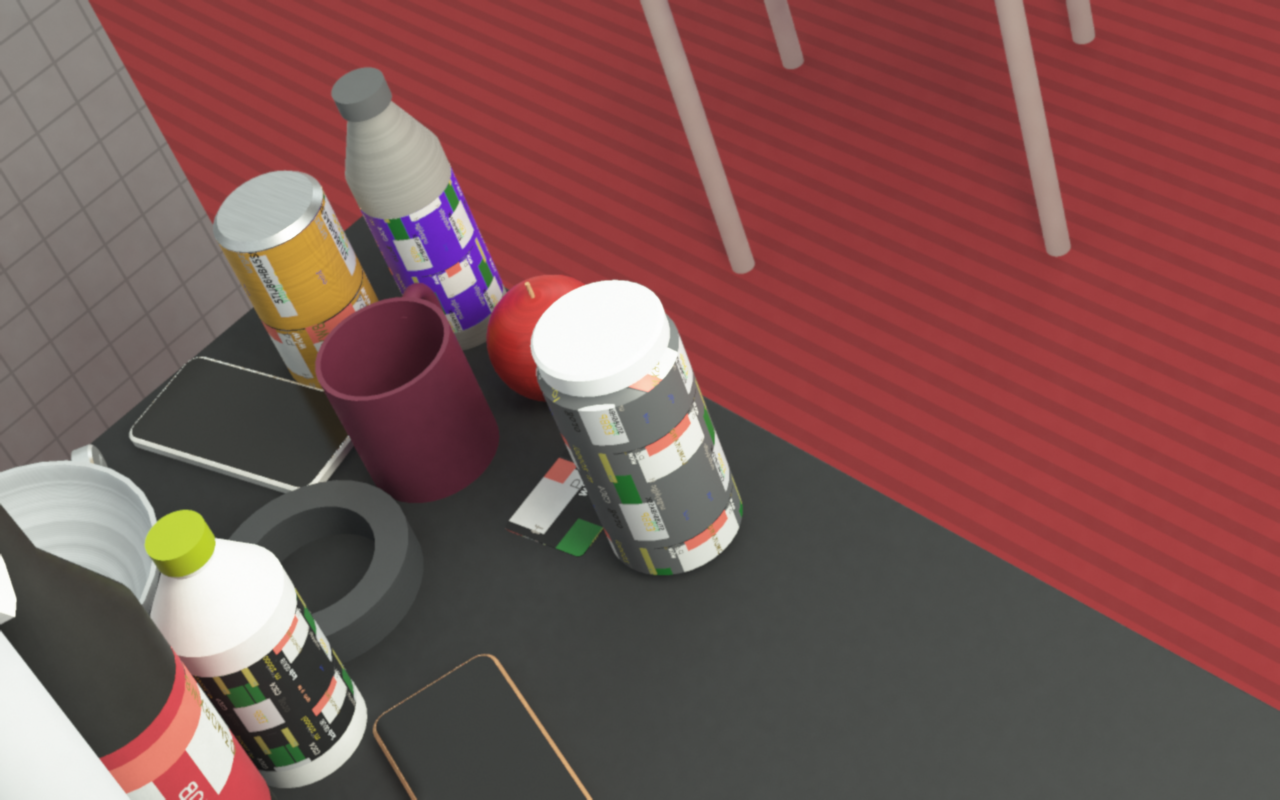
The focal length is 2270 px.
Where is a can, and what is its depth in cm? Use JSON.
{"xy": [292, 263], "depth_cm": 126.6}
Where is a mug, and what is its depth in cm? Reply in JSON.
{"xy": [415, 419], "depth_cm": 121.1}
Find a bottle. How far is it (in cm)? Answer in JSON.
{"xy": [254, 651], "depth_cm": 107.3}
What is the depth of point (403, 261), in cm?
128.5
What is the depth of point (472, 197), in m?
2.978
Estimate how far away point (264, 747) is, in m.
1.119
